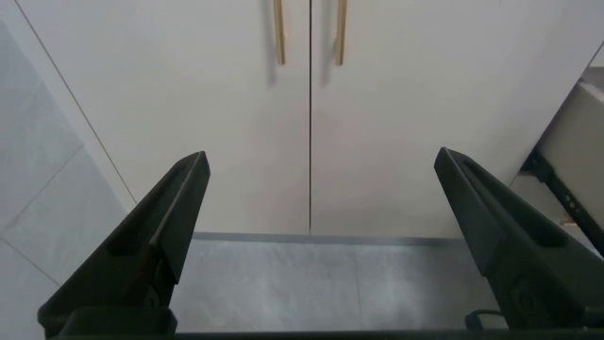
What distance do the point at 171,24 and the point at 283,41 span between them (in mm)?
150

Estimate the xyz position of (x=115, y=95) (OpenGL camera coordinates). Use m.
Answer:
(-0.286, 0.122, -0.474)

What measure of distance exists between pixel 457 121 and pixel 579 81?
7.16 inches

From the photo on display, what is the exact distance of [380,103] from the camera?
1.536ft

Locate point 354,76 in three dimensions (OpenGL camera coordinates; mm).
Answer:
(79, 141, -439)

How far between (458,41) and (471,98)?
0.10m

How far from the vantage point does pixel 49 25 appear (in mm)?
405

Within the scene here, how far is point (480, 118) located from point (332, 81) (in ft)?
0.81

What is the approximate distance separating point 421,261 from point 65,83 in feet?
2.66

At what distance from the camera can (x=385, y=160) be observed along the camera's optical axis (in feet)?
1.79

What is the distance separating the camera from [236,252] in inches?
30.63

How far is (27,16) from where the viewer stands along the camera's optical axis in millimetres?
399

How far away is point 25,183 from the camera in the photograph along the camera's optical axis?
0.45 m

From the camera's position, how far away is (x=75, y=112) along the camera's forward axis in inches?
19.72

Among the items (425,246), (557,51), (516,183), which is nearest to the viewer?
(557,51)

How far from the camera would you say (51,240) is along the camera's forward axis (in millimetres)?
492

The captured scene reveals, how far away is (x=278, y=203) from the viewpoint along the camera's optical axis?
63.2 cm

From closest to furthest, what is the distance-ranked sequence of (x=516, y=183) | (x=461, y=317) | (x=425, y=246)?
(x=516, y=183) < (x=461, y=317) < (x=425, y=246)

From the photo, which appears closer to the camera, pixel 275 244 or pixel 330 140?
pixel 330 140

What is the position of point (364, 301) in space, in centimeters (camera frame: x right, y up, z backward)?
(15.0, -29.3, -69.9)

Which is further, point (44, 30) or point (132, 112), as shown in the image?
point (132, 112)
